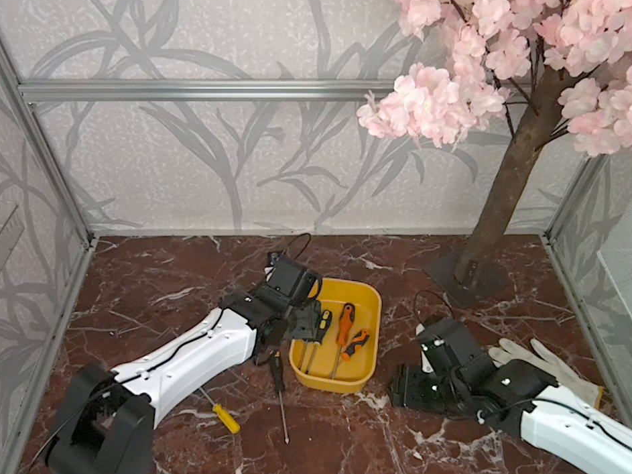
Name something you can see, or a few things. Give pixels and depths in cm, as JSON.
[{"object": "dark metal tree base plate", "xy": [497, 285], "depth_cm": 112.6}]
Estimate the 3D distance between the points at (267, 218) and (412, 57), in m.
0.50
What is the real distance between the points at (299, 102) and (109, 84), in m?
0.37
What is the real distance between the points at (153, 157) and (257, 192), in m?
0.24
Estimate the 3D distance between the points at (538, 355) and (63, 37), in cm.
109.8
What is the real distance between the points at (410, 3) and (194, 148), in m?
0.63
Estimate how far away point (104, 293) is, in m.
1.12
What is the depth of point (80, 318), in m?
1.08
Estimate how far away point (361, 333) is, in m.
1.02
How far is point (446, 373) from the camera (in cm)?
64.1
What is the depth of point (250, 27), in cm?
89.2
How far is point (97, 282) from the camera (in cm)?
113.5
